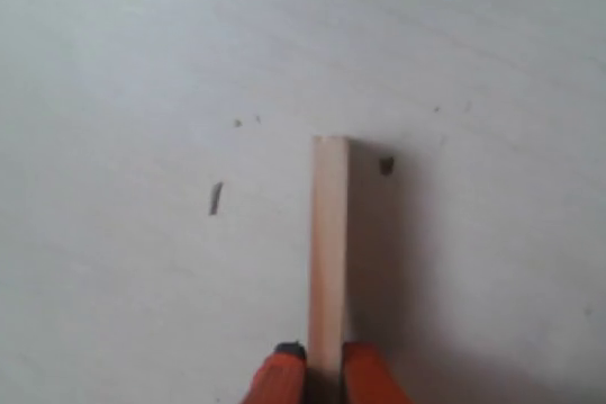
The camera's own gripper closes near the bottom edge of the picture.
vertical offset, wrist-cam image, gripper line to the wooden stick seen at [329, 248]
Up 3.4 centimetres
